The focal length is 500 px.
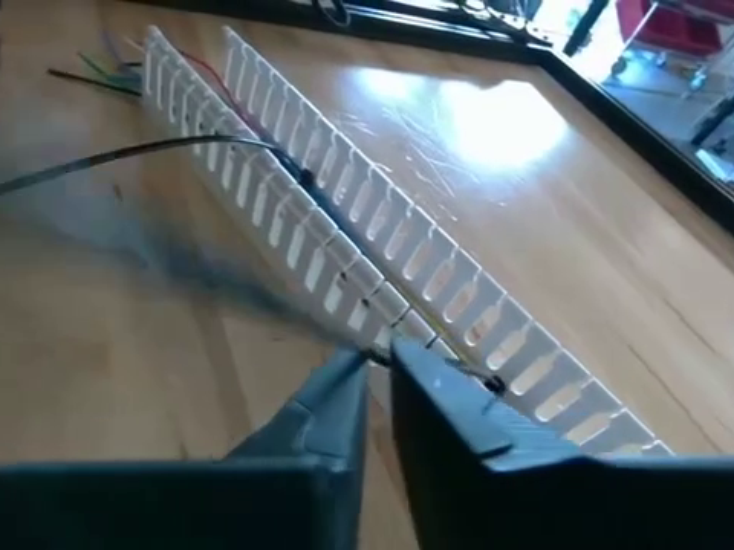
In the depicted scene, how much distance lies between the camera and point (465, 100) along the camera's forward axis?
445mm

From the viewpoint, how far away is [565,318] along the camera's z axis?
0.284 m

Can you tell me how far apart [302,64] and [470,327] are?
0.264 meters

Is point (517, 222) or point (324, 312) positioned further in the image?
point (517, 222)

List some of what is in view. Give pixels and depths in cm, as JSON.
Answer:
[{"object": "ziptie", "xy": [75, 165], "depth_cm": 23.2}, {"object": "duct", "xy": [350, 262], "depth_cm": 19.3}]

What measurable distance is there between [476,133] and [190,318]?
0.293 metres

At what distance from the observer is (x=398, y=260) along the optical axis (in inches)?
9.83

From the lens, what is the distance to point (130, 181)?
239mm

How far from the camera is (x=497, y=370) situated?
0.728 feet

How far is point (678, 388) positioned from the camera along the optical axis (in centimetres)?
27.7

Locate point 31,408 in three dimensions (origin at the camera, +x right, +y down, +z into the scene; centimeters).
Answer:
(-11.0, 4.4, 15.4)

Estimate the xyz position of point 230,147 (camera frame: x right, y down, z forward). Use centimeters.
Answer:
(-6.7, -6.2, 23.6)

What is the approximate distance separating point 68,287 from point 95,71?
0.172 meters

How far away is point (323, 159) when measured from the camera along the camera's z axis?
269 mm

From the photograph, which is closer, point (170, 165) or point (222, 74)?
point (170, 165)

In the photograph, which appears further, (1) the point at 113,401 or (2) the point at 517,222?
(2) the point at 517,222

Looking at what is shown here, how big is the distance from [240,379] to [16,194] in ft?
0.436

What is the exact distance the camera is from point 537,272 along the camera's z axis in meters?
0.305
